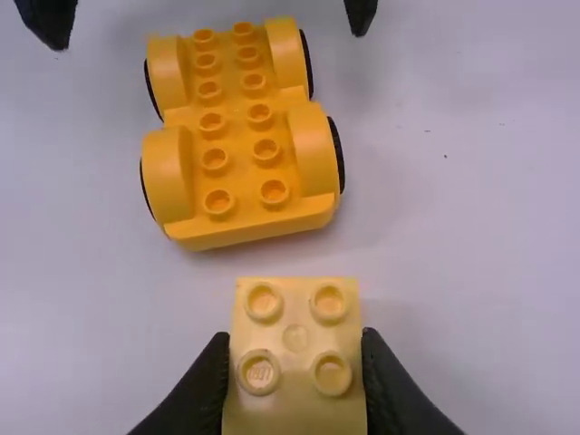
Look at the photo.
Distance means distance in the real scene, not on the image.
The point at <453, 192> and the point at <449, 260>: distance? No need to be exact.
=> roughly 0.03 metres
Of the two, the point at <169, 275> and the point at <198, 384>, which one is farther back?
=> the point at <169, 275>
0.2 metres: is the point at <453, 192> farther than that from the camera?
=> no
What's the spatial distance between the point at <169, 275> and the point at <198, 384>? No need to be exact.
=> roughly 0.06 metres
So how far is the point at <57, 231> from the point at <122, 117>? No need to be exact.
=> roughly 0.06 metres
How far does the camera sit from the point at <57, 231>? No need to be exact.
=> roughly 0.13 metres
